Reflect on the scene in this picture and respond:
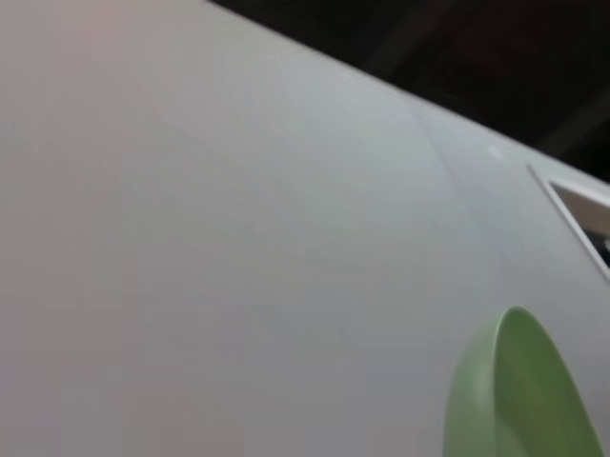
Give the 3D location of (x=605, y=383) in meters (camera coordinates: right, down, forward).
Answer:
(0.661, 0.329, 1.263)

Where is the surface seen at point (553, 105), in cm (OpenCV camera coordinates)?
(231.3, -114.6, 533.0)

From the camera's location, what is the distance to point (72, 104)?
825 millimetres

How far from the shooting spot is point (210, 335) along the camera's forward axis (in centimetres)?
69.1

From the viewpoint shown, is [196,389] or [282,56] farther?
[282,56]

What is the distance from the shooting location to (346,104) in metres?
1.426

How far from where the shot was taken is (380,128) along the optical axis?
1456mm

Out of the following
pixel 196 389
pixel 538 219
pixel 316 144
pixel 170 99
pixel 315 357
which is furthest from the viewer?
pixel 538 219

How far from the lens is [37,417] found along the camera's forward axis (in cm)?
51.5

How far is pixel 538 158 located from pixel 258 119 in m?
1.424

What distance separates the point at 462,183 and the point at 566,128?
4.732 metres

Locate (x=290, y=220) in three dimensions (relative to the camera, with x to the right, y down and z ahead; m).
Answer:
(-0.014, -0.017, 0.951)

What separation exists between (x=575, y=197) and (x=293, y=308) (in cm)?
175.6

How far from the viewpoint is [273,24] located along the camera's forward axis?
3.742m

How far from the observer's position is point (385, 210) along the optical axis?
117.8cm

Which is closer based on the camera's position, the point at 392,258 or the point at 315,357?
the point at 315,357

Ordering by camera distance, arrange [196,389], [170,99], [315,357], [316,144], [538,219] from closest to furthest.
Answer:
[196,389] < [315,357] < [170,99] < [316,144] < [538,219]

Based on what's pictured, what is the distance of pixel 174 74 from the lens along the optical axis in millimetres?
1038

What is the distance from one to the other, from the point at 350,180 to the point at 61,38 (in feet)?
1.889

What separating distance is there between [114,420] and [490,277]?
924 mm

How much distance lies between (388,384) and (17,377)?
19.26 inches

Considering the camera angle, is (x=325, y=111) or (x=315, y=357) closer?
(x=315, y=357)

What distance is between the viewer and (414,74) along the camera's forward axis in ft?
14.624
